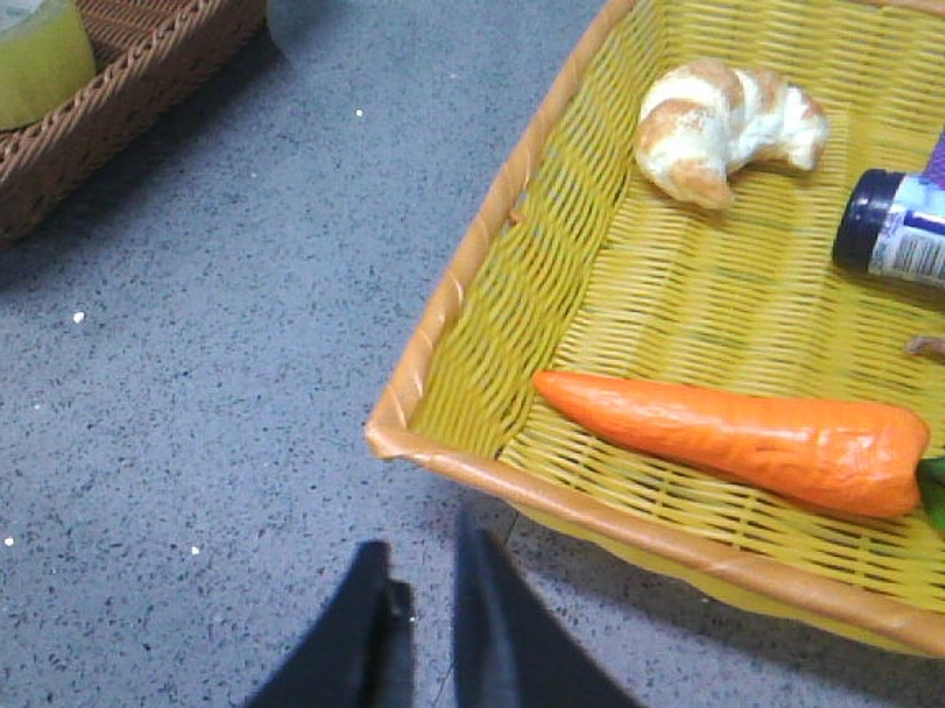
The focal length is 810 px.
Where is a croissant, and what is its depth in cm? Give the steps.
Position in the image: (712, 119)
Endpoints: (640, 119), (820, 155)
Span in the image = sqrt((820 - 640)**2 + (155 - 119)**2) = 184 px
True span ~ 9.5 cm
Depth = focal length * true span / span in the image = 810 * 9.5 / 184 = 41.8 cm
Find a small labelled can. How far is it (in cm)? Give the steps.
Position in the image: (891, 229)
Endpoints: (886, 277), (905, 175)
Span in the image = sqrt((905 - 886)**2 + (277 - 175)**2) = 104 px
True span ~ 4.6 cm
Depth = focal length * true span / span in the image = 810 * 4.6 / 104 = 35.8 cm
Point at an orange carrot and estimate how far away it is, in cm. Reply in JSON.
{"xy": [840, 455], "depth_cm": 28.7}
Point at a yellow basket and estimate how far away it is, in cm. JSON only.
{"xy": [577, 271], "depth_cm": 39.2}
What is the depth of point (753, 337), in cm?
37.5
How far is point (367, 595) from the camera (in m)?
0.10
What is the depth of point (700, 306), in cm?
38.7
